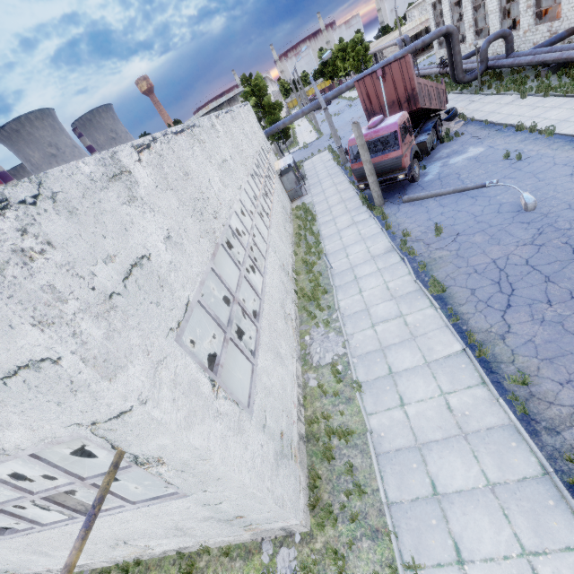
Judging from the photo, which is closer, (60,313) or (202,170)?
(60,313)

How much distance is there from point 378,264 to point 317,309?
336 cm

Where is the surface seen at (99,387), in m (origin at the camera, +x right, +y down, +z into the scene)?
(-2.25, 1.21, 3.44)

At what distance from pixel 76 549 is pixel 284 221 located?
16527mm

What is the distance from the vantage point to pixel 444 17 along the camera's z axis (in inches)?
1359

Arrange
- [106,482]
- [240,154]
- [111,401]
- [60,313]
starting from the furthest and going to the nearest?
[240,154]
[106,482]
[111,401]
[60,313]

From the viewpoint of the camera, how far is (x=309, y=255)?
15656 millimetres

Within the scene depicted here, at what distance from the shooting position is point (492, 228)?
10.8 metres

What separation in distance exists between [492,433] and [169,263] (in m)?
7.53

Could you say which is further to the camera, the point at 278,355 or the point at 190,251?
the point at 278,355

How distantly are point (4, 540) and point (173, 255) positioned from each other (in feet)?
25.6

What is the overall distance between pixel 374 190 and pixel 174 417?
15143 millimetres

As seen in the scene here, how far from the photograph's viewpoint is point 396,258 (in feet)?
39.7

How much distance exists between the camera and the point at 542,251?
9.00 metres

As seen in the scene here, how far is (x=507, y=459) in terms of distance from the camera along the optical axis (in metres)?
5.70

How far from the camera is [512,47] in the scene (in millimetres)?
22578

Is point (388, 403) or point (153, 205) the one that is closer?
point (153, 205)

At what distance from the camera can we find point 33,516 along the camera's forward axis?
243 inches

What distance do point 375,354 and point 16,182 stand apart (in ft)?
29.0

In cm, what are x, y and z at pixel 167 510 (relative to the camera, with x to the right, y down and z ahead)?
(-235, 439, 563)

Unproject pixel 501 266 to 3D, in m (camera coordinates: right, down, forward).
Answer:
(6.95, -0.65, 9.28)

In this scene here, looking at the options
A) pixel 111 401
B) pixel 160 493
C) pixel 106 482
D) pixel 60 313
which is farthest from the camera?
pixel 160 493

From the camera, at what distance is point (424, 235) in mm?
12367
